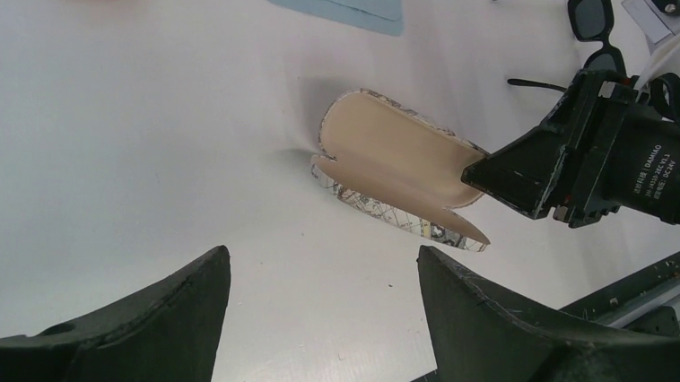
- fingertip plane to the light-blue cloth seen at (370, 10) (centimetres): 28.0
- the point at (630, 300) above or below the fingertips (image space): below
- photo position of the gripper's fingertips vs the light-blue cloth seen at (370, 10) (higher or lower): lower
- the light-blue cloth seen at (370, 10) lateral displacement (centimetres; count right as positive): 4.0
